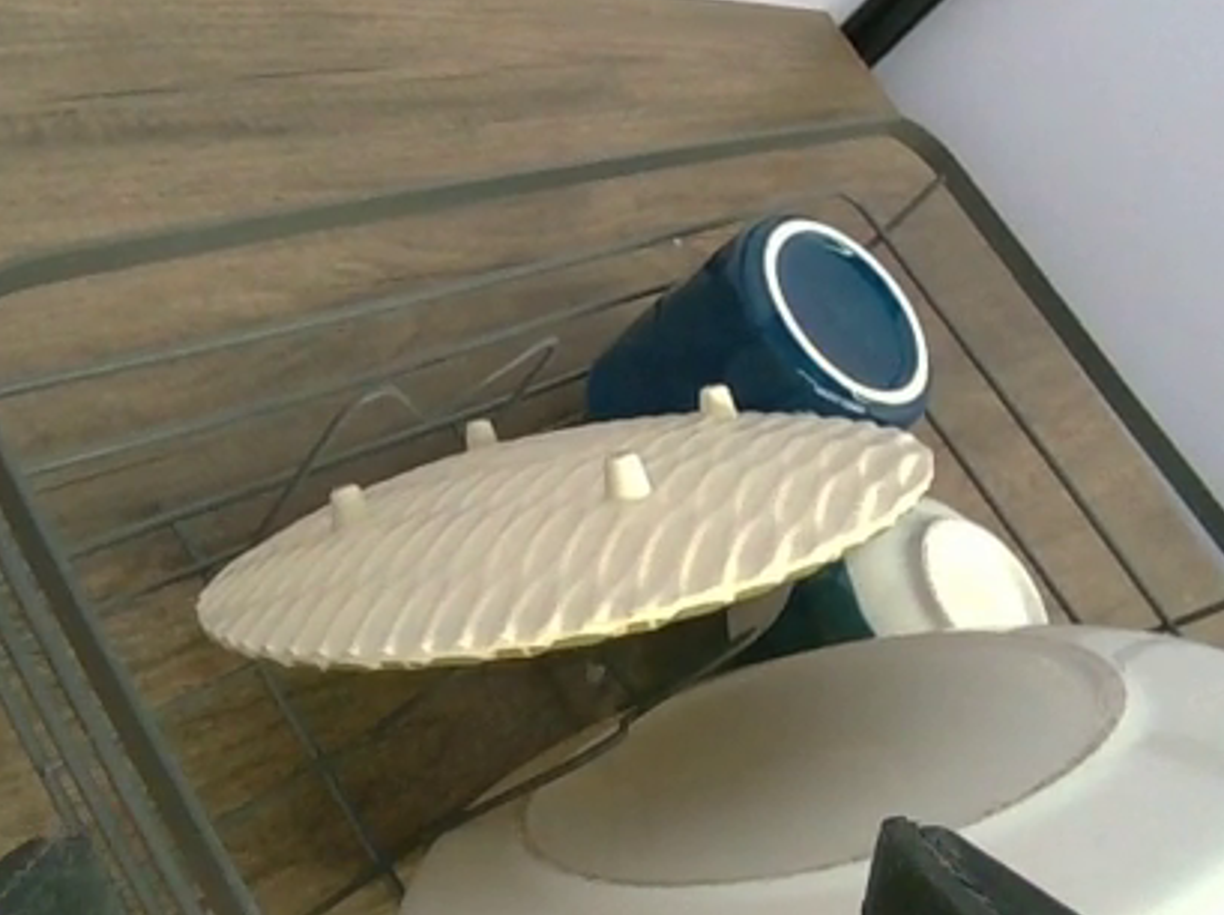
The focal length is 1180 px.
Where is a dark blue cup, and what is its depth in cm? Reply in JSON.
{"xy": [791, 318], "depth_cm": 35.8}
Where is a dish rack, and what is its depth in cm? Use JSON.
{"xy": [160, 393], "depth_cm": 35.2}
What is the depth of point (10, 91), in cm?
37.8
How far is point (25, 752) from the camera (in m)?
0.278
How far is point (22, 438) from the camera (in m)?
0.320
